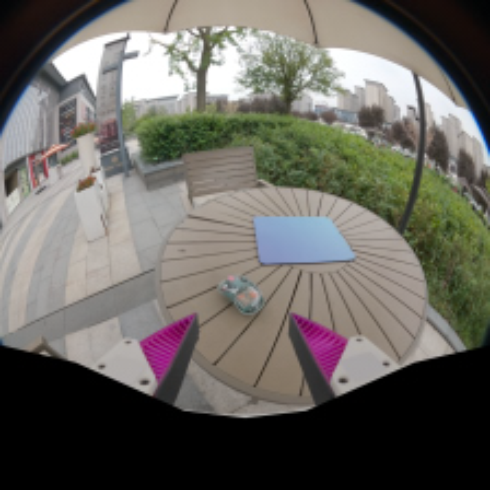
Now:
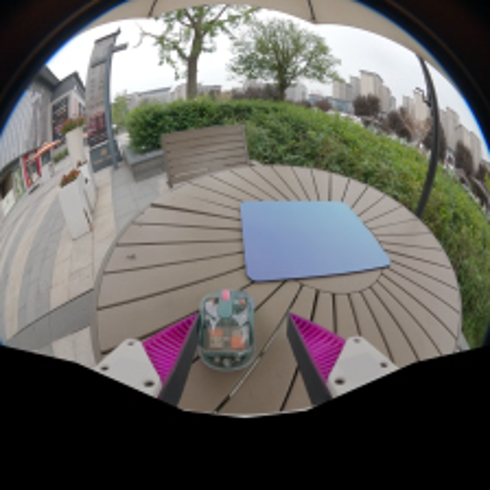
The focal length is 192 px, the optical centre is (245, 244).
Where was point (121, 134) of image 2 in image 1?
[130, 141]
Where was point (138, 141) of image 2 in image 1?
[151, 151]
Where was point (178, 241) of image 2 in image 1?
[213, 241]
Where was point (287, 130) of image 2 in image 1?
[292, 145]
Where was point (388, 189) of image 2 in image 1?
[381, 202]
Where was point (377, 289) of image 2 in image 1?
[342, 273]
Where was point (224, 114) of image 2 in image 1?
[232, 128]
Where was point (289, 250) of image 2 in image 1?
[285, 248]
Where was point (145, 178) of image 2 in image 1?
[157, 187]
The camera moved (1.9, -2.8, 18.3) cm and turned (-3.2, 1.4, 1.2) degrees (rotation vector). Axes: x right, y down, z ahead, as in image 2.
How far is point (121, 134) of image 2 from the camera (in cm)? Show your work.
In image 1: (130, 141)
Lens distortion: too large to triangulate
Depth: about 358.5 cm
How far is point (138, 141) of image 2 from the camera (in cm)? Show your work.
In image 1: (151, 151)
Lens distortion: too large to triangulate
Depth: about 250.0 cm
